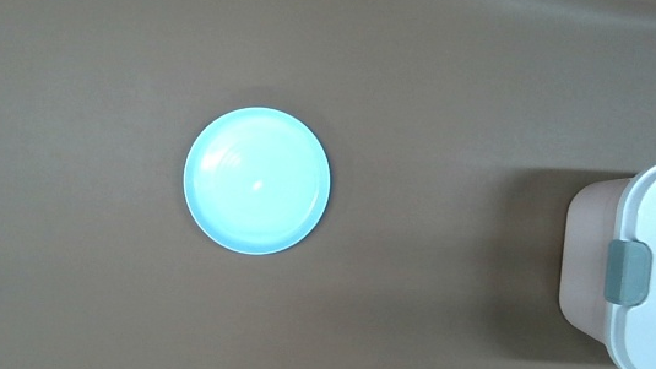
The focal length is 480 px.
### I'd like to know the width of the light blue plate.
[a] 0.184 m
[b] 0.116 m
a

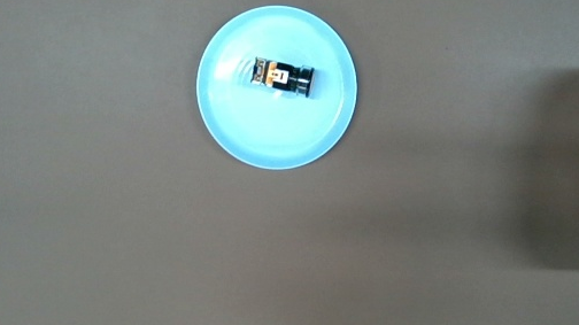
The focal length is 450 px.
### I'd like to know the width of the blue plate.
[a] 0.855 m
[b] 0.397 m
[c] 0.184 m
c

